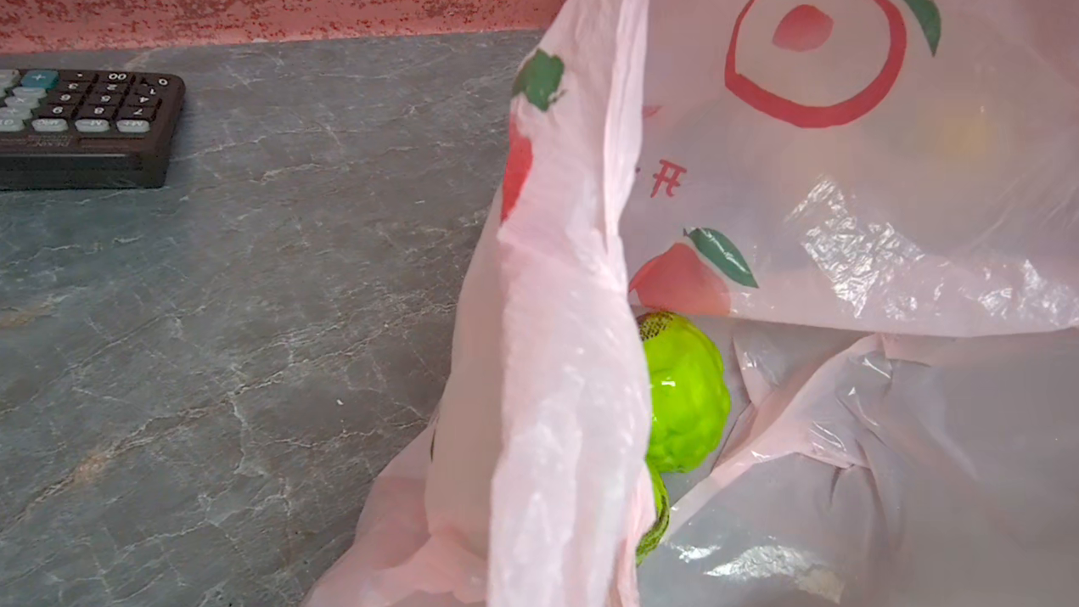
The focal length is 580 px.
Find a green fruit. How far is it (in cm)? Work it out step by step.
Pixel: (685, 361)
Edges: (682, 317), (691, 469)
Size in the image = √((691 - 682)² + (469 - 317)²) = 152 px
Real size ≈ 6.7 cm
Distance = focal length · real size / size in the image = 580 · 6.7 / 152 = 25.6 cm
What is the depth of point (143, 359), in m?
0.29
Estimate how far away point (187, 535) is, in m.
0.25
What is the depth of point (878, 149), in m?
0.19
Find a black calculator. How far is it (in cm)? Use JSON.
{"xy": [34, 127], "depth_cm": 34.0}
